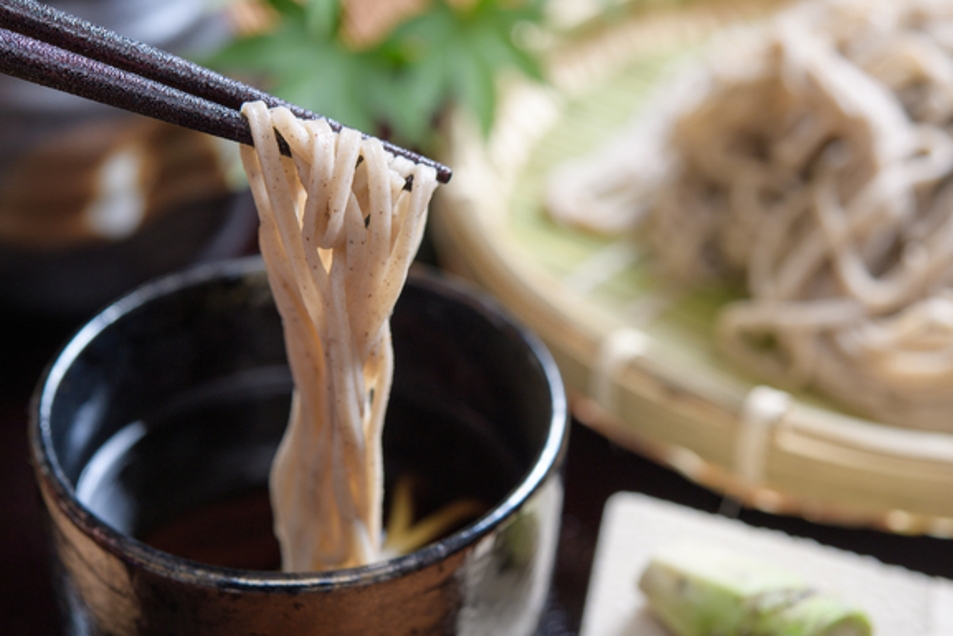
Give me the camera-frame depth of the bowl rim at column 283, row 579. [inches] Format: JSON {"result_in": 8.8}
